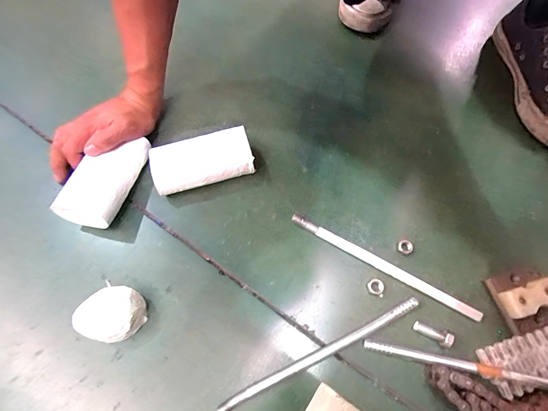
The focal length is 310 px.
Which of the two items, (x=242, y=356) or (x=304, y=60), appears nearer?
(x=242, y=356)

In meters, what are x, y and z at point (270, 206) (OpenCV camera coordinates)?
(-0.005, 0.002, 0.429)

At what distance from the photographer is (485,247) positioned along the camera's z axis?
0.411 m

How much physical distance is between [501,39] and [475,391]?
559 mm

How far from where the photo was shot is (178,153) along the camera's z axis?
1.333 ft

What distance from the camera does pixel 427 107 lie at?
1.668 ft

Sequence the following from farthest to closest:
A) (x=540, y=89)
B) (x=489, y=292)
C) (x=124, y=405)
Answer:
(x=540, y=89), (x=489, y=292), (x=124, y=405)

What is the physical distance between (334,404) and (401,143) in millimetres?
396

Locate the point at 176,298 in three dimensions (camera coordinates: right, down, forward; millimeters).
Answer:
(-118, 113, 379)

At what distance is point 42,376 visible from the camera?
343 mm

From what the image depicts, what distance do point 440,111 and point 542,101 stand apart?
13.9 cm

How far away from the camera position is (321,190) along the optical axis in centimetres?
44.0

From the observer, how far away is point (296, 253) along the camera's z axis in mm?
402

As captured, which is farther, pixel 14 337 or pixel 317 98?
pixel 317 98

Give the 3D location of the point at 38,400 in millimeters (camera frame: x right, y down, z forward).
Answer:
(-251, 208, 335)

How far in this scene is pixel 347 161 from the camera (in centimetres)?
46.0

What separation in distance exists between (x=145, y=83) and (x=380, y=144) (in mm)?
340

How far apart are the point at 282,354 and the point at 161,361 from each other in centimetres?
13.7

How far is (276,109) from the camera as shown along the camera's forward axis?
50.5 cm

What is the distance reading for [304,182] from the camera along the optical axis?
446 mm

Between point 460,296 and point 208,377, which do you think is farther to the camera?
point 460,296

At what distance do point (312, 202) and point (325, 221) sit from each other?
33 millimetres

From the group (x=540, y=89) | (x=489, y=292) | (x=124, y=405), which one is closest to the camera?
(x=124, y=405)
